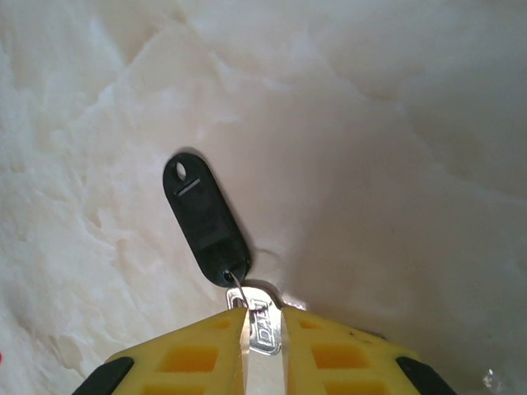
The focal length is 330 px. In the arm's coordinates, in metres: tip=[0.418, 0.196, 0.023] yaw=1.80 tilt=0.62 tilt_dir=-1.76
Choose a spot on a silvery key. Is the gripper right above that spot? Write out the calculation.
Silvery key: pixel (263, 325)
Spot straight below the gripper: (283, 307)
Error right in the image ≈ -0.007 m
Error up in the image ≈ -0.010 m
Image right, in the arm's axes = (cos(yaw), sin(yaw)) = (cos(1.80), sin(1.80)) = (-0.227, 0.974)
Image up, in the arm's axes = (-sin(yaw), cos(yaw)) = (-0.974, -0.227)
Move = error right × image right + error up × image up = -0.007 × (-0.227, 0.974) + (-0.010) × (-0.974, -0.227) = (0.011, -0.005) m
New position = tip + move = (0.418, 0.196) + (0.011, -0.005) = (0.429, 0.191) m
Length of the move = √(0.011² + (-0.005)²) = 0.012 m
Lined up (within 0.02 m)? 0.012 < 0.02, so yes
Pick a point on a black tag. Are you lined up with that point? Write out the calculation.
Black tag: pixel (204, 217)
Spot straight below the gripper: (283, 307)
Error right in the image ≈ -0.029 m
Error up in the image ≈ 0.025 m
Image right, in the arm's axes = (cos(yaw), sin(yaw)) = (cos(1.80), sin(1.80)) = (-0.227, 0.974)
Image up, in the arm's axes = (-sin(yaw), cos(yaw)) = (-0.974, -0.227)
Move = error right × image right + error up × image up = -0.029 × (-0.227, 0.974) + 0.025 × (-0.974, -0.227) = (-0.018, -0.034) m
New position = tip + move = (0.418, 0.196) + (-0.018, -0.034) = (0.400, 0.162) m
Length of the move = √((-0.018)² + (-0.034)²) = 0.038 m
Lined up (within 0.02 m)? 0.038 ≥ 0.02, so no
